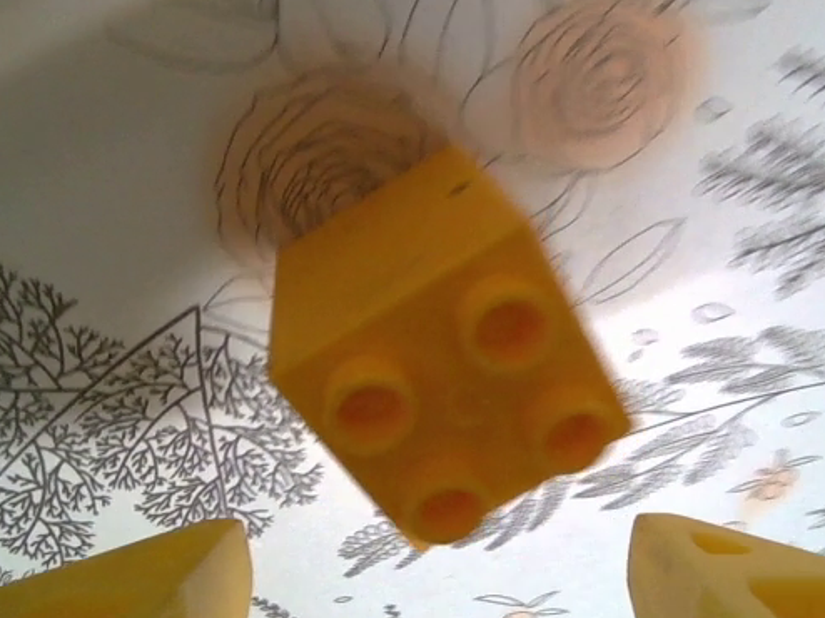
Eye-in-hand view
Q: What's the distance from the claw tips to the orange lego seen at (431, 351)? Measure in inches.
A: 1.6 inches.
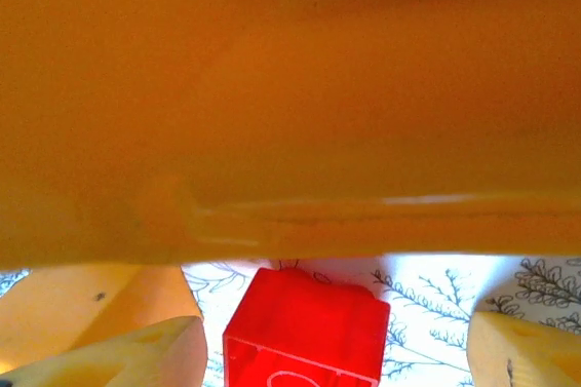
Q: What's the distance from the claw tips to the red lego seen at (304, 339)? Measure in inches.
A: 0.7 inches.
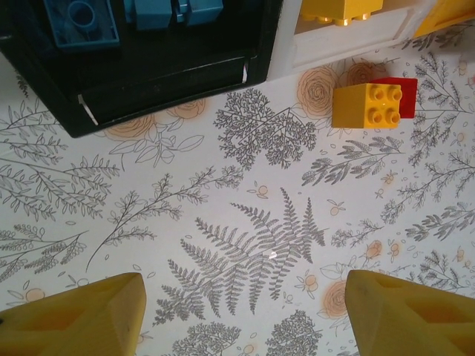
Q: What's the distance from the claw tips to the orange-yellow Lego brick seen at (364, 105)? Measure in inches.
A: 6.5 inches.
